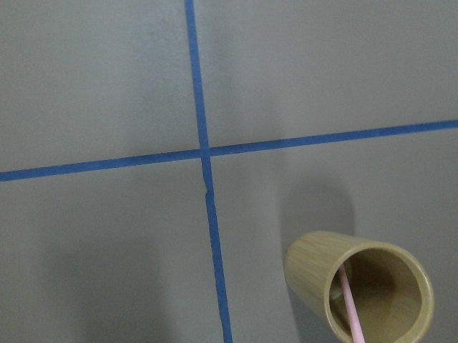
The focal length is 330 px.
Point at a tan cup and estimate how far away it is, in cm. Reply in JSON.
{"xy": [390, 284], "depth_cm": 29.7}
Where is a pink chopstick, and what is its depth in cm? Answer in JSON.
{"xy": [355, 326], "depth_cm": 26.7}
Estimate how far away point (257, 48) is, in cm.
38.6
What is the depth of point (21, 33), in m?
0.365
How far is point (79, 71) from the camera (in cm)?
36.6
